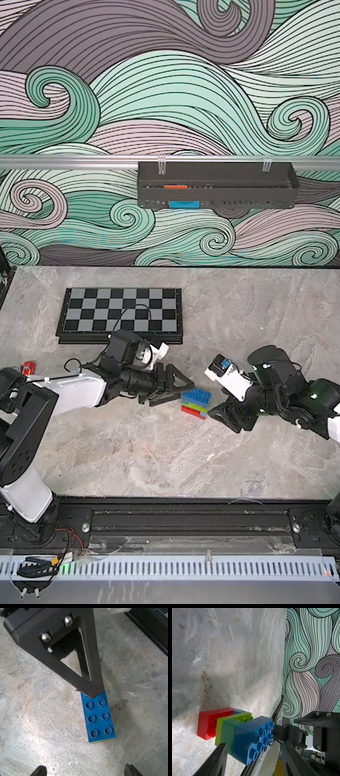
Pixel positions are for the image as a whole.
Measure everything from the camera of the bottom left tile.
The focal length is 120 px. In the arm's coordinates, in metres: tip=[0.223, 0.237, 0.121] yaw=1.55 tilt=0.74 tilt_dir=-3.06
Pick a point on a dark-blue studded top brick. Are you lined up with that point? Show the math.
Dark-blue studded top brick: pixel (98, 717)
Where the gripper would land if lowered vertically: (89, 754)
Error right in the picture ≈ 0.015 m
Error up in the picture ≈ 0.050 m
Picture right, in the arm's axes = (cos(yaw), sin(yaw)) = (cos(1.55), sin(1.55)) = (0.021, 1.000)
Picture up, in the arm's axes = (-sin(yaw), cos(yaw)) = (-1.000, 0.021)
Move = error right · picture right + error up · picture up = 0.015 · (0.021, 1.000) + 0.050 · (-1.000, 0.021) = (-0.050, 0.016) m
Goal = tip + move = (0.223, 0.237) + (-0.050, 0.016) = (0.173, 0.253) m
Length of the move = √((-0.050)² + 0.016²) = 0.052 m
Lined up (within 0.02 m)? 0.052 ≥ 0.02, so no
